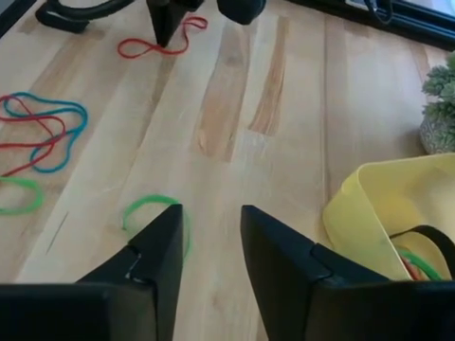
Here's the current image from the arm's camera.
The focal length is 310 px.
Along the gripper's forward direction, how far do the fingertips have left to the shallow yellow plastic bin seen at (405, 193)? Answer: 7.1in.
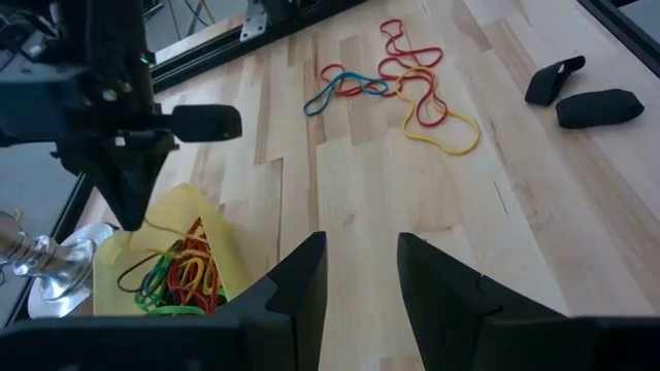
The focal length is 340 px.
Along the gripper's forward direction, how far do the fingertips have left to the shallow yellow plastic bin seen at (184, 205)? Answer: 9.1in.
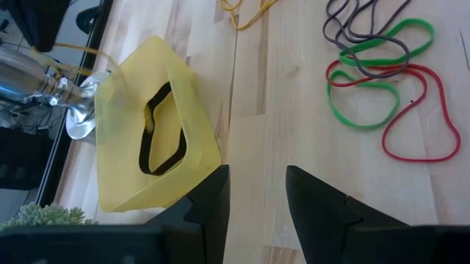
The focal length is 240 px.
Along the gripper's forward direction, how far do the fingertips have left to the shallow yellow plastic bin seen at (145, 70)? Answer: 9.4in.
